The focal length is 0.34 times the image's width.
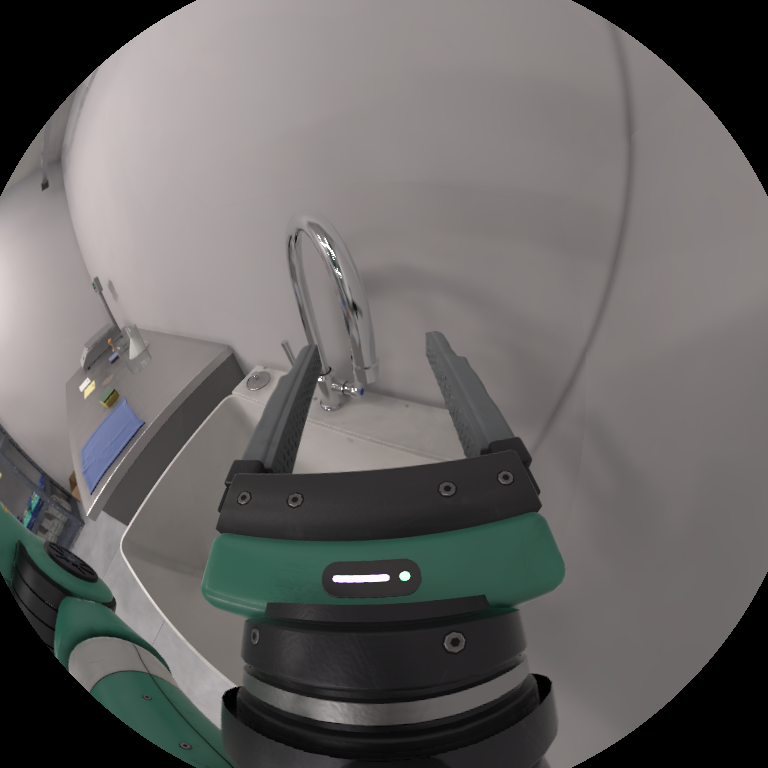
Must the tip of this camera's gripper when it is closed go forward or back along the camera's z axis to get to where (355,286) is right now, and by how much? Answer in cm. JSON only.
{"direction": "forward", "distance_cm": 2.1}

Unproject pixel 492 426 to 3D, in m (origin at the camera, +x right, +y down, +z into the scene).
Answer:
(0.038, 0.015, 0.085)

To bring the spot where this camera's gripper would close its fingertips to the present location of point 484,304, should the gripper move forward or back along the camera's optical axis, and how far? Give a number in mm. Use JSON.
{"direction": "forward", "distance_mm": 151}

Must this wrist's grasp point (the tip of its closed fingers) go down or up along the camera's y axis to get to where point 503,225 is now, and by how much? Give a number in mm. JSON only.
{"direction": "up", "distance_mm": 161}

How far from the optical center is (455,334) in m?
0.368

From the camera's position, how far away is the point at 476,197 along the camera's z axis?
0.745ft

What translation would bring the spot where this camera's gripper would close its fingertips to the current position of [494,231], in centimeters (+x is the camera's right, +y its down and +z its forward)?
(13.8, -15.7, 8.1)

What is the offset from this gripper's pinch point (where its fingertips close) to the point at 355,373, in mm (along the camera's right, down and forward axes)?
(-19, 13, 74)

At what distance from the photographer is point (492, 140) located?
17.1 cm

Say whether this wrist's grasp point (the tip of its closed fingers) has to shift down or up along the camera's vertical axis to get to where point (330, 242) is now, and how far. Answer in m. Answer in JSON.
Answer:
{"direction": "up", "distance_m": 0.088}

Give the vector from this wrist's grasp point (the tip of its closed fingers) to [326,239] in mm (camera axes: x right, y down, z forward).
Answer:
(-38, -92, 13)

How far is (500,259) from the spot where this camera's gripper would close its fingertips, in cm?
22.3

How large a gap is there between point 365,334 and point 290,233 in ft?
0.529

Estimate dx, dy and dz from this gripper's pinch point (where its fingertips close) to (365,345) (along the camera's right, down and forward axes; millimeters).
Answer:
(-8, -10, 48)

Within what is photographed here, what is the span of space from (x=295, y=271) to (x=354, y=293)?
0.592 feet

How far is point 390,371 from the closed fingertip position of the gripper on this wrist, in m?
0.307

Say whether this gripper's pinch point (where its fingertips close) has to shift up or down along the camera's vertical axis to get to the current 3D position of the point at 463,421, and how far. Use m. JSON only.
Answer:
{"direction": "down", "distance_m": 0.037}

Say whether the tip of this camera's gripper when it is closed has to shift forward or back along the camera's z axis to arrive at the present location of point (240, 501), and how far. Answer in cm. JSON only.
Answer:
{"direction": "back", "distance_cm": 11.1}

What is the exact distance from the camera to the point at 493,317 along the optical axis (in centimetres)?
32.5

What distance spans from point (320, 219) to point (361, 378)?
149mm
